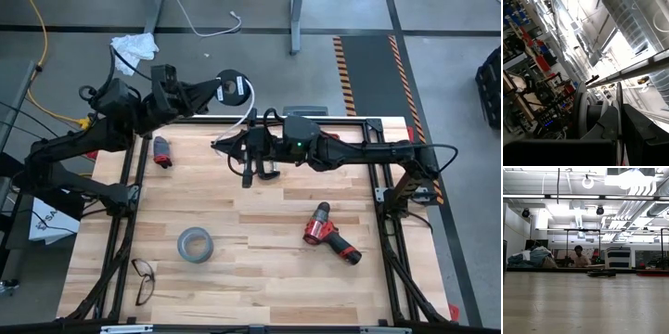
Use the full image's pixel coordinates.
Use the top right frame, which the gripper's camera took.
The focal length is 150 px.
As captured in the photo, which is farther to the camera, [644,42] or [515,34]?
[515,34]

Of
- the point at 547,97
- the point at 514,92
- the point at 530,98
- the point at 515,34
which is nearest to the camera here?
the point at 514,92

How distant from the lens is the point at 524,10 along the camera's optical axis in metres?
5.203

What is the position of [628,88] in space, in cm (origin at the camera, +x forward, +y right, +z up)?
(475.2, 137.3, -19.7)

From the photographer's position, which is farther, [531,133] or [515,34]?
[515,34]

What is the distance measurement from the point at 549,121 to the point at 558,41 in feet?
11.426

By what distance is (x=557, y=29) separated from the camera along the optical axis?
5.348 meters

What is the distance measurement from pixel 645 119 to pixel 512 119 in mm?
3654

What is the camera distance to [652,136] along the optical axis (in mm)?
57

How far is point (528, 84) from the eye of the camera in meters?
2.163

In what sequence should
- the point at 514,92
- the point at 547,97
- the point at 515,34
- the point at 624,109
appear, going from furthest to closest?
1. the point at 515,34
2. the point at 547,97
3. the point at 514,92
4. the point at 624,109

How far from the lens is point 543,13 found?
5.297m

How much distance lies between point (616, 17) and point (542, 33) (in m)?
3.458

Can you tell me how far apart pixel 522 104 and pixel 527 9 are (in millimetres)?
4360

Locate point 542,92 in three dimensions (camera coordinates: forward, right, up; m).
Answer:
(3.156, -0.870, -0.190)

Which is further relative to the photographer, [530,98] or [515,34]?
[515,34]

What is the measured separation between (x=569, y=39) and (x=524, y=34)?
1465mm

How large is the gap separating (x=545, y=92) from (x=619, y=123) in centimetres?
328.5

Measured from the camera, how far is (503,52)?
514.0cm

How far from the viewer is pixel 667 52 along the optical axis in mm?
1502

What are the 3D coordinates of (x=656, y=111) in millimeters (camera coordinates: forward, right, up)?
(3810, 1897, -760)

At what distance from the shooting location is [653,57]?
1822 mm

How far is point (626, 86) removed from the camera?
467.8 cm
